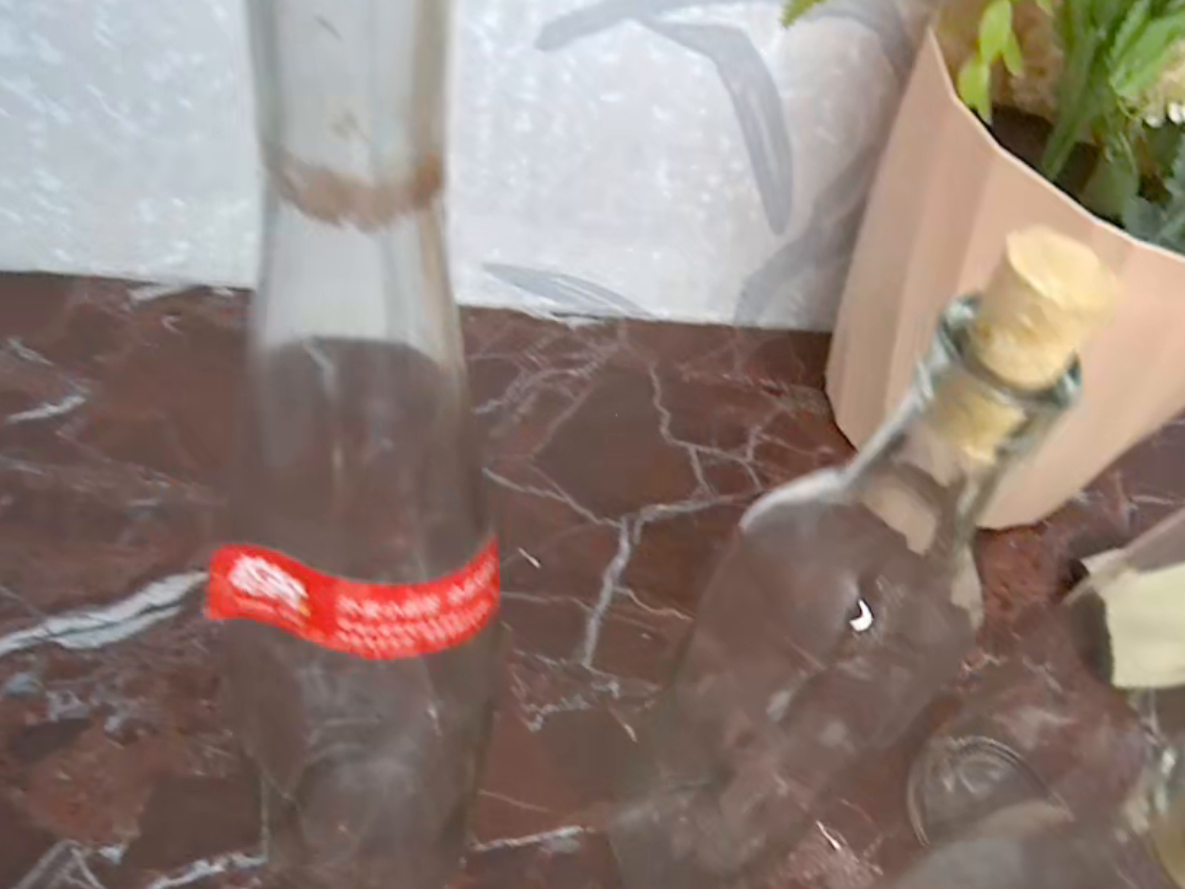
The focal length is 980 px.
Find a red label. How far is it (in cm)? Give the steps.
Pixel: (384, 622)
Endpoints: (206, 605), (497, 597)
Apparent size = sqrt((497 - 206)**2 + (605 - 597)**2) = 291 px
True size ~ 6.2 cm
Distance = focal length * true size / apparent size = 980 * 6.2 / 291 = 20.9 cm
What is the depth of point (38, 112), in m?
0.443
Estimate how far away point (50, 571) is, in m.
0.398
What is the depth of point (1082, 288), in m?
0.172
